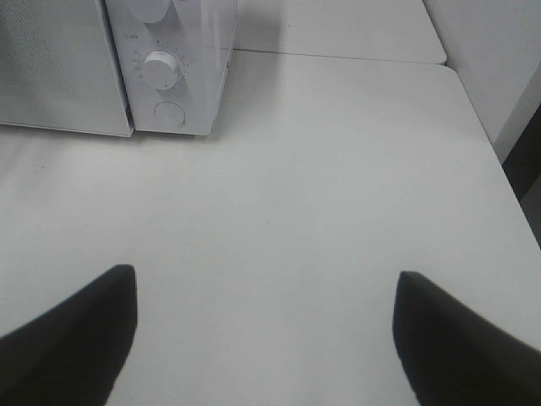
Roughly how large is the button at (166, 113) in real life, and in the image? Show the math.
Real size ≈ 3.6 cm
Endpoints: (154, 111), (185, 117)
Apparent size = √((185 - 154)² + (117 - 111)²) = 32 px
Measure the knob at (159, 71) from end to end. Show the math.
Real size ≈ 3.9 cm
Endpoints: (150, 85), (170, 55)
Apparent size = √((170 - 150)² + (85 - 55)²) = 36 px
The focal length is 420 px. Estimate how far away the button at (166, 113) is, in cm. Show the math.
Depth = focal length × real size / apparent size = 420 × 3.6 / 32 = 47.2 cm
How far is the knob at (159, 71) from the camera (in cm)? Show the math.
Depth = focal length × real size / apparent size = 420 × 3.9 / 36 = 45.5 cm
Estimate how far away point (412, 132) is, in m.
0.56
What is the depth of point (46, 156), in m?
0.50
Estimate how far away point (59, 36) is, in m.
0.44
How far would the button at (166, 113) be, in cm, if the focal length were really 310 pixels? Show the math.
Depth = focal length × real size / apparent size = 310 × 3.6 / 32 = 34.9 cm
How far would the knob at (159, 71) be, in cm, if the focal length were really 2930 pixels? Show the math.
Depth = focal length × real size / apparent size = 2930 × 3.9 / 36 = 317.4 cm
